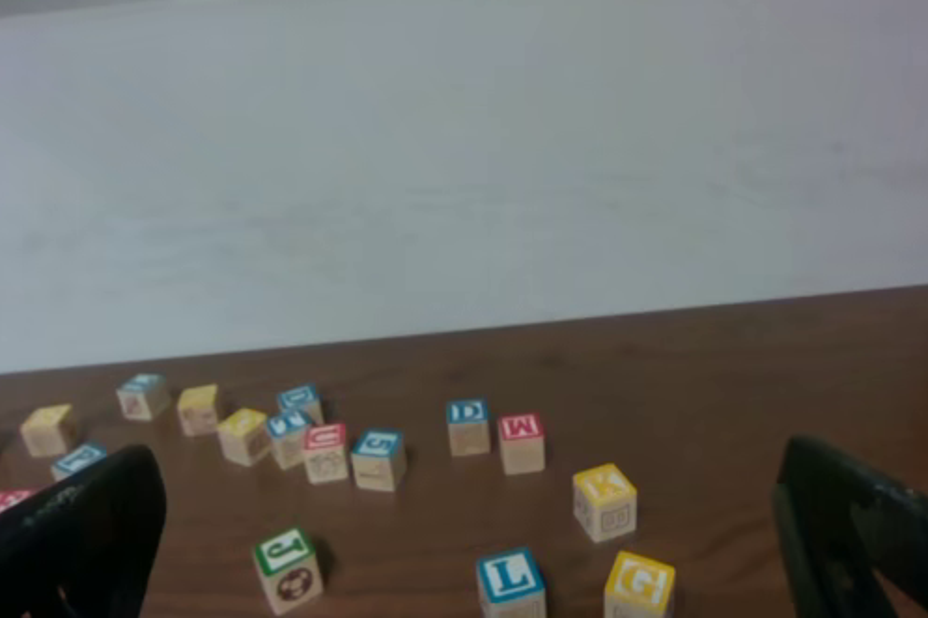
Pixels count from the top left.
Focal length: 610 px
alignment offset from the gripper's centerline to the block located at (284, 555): Left by 10 cm; down by 22 cm.
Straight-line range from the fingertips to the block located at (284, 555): 30 cm.
